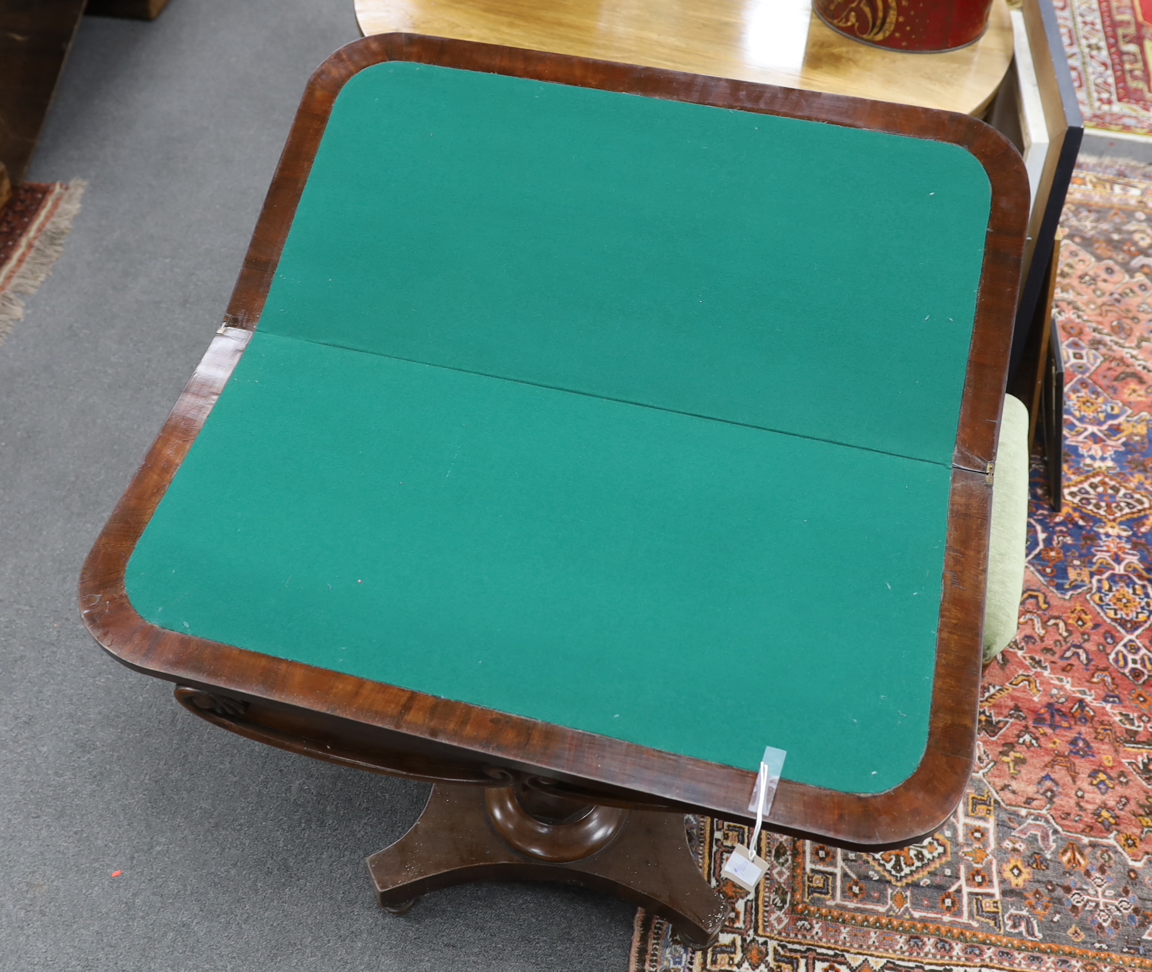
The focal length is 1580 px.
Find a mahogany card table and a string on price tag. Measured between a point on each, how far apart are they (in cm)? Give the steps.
Mahogany card table: at (591, 463), depth: about 161.9 cm
String on price tag: at (762, 804), depth: about 139.7 cm
Gap across the image: about 33.9 cm
Depth gap = 161.9 - 139.7 = 22.2 cm
Total distance = sqrt(gap across the image^2 + depth gap^2) = sqrt(33.9^2 + 22.2^2) = 40.5 cm
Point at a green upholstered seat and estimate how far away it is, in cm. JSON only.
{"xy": [1007, 531], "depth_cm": 188.0}
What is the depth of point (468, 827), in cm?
193.1
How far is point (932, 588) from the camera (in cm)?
152.5
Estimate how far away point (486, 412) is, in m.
1.657
